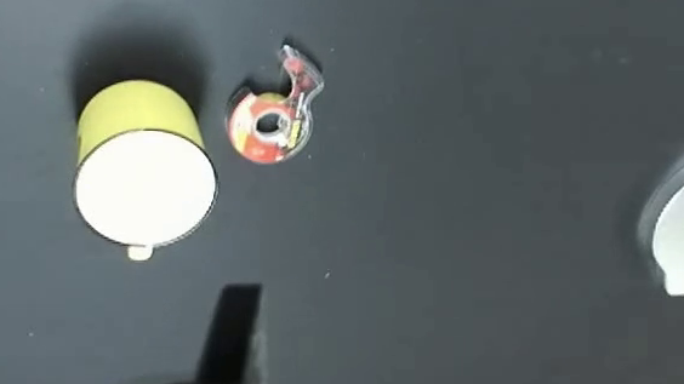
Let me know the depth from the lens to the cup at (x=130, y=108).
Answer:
24.0 inches
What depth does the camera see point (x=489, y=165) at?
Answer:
30.8 inches
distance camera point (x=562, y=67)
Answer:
29.3 inches
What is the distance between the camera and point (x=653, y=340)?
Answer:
39.1 inches
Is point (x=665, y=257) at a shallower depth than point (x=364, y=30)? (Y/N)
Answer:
N
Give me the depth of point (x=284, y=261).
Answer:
30.8 inches
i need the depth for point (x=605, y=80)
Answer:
30.1 inches
